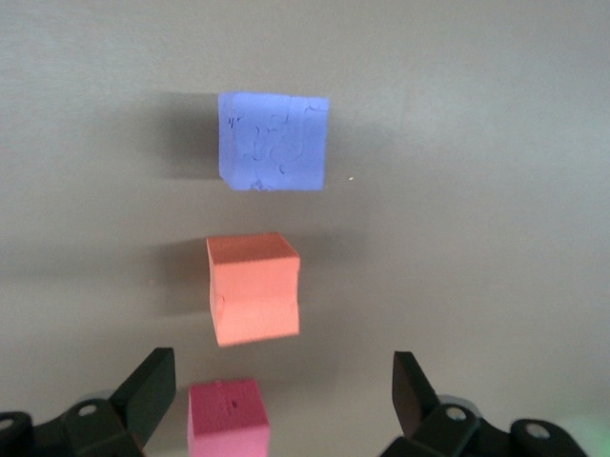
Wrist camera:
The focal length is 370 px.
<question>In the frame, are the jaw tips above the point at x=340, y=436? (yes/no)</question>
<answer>yes</answer>
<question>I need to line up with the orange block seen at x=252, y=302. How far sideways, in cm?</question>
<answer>left: 2.9cm</answer>
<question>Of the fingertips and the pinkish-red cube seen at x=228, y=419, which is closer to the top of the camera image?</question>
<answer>the fingertips</answer>
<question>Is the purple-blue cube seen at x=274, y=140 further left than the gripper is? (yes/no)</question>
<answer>yes</answer>
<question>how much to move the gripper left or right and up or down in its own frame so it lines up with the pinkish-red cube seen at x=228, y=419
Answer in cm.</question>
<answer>left: 5.5cm, down: 10.1cm</answer>
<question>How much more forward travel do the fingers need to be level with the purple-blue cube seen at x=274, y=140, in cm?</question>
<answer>7.5cm</answer>
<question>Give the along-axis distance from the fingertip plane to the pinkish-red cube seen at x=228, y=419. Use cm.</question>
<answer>12.5cm</answer>
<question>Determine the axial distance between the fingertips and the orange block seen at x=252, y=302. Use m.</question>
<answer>0.096m</answer>
